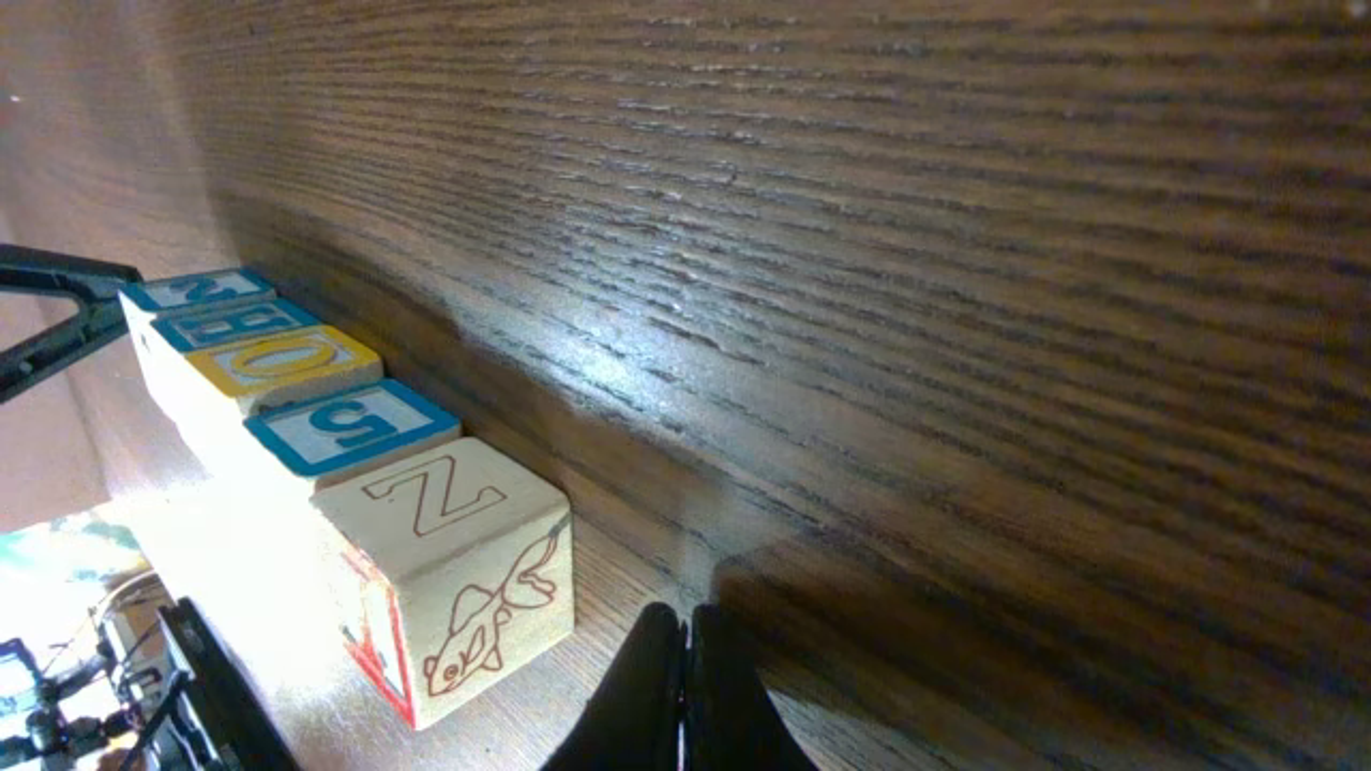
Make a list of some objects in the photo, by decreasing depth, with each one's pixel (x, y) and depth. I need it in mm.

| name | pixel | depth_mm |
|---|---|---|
| wooden alphabet block | [238, 380] | 135 |
| wooden alphabet block | [324, 442] | 122 |
| wooden alphabet block | [455, 560] | 98 |

